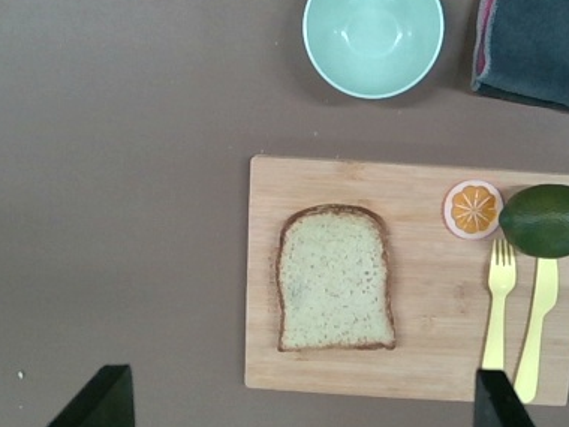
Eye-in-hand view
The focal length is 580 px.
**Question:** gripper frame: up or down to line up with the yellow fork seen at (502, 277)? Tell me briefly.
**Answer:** It's down.

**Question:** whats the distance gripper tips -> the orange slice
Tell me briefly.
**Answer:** 41cm from the fingertips.

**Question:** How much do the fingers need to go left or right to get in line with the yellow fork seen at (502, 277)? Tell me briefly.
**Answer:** Around 16cm to the right.

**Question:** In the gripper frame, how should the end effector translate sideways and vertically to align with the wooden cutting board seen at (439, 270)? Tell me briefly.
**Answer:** Move 10cm to the right and 8cm down.

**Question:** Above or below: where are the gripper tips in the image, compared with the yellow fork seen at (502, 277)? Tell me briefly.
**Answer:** In the image, the gripper tips are below the yellow fork seen at (502, 277).

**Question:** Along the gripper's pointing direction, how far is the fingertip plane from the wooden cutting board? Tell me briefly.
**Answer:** 39cm from the fingertips.

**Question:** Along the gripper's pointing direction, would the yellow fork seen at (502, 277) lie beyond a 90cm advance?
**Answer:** Nope

